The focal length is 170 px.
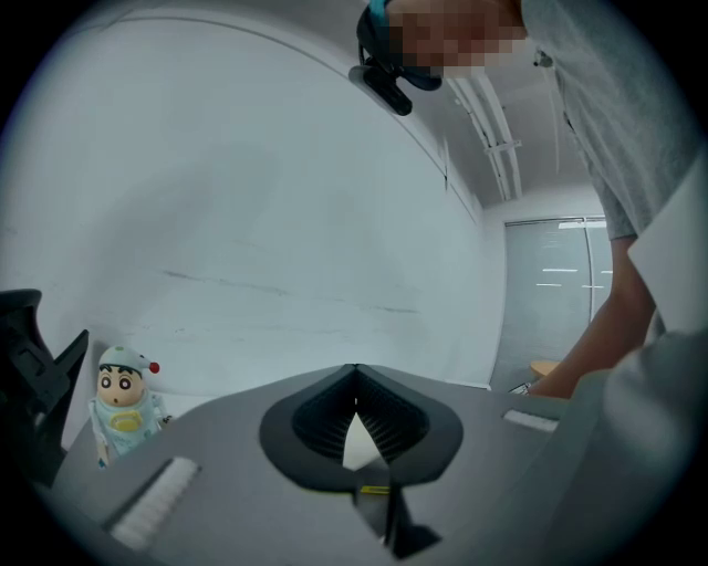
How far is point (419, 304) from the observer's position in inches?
35.09

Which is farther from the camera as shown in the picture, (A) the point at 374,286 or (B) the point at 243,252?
(A) the point at 374,286

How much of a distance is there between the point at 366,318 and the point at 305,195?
1.638 ft

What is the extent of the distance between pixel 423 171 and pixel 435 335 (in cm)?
107.6

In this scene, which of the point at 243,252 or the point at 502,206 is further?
the point at 502,206

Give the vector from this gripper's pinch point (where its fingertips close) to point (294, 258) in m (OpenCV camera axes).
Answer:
(-0.180, -0.122, 0.357)

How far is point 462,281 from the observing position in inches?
53.26

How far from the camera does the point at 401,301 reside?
0.784 meters

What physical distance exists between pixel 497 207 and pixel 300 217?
2.583m

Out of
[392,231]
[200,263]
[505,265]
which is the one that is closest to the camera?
[200,263]

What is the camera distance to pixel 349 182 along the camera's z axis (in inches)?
21.92

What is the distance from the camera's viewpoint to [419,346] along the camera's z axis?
3.115ft

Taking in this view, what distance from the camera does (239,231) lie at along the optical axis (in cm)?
36.6

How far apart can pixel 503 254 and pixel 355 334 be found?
219.0 centimetres

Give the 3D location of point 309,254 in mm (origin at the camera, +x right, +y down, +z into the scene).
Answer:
(-137, -82, 494)

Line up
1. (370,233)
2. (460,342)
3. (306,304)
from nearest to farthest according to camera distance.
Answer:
(306,304) → (370,233) → (460,342)

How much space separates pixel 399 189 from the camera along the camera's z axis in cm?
73.2

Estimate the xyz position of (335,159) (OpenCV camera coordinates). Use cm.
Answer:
(-6.5, -43.3, 51.2)

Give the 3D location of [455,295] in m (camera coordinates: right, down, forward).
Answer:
(0.826, 0.116, 1.241)

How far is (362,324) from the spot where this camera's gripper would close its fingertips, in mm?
550

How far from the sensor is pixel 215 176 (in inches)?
12.03

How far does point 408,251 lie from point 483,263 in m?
1.842

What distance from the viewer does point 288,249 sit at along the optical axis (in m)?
0.452

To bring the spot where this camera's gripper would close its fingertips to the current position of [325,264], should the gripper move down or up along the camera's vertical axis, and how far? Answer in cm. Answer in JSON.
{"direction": "up", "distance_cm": 10.8}

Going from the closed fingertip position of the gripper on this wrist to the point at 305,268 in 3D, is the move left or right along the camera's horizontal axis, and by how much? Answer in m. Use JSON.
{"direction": "left", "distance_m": 0.153}

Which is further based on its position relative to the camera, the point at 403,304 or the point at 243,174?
the point at 403,304

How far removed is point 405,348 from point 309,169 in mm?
927
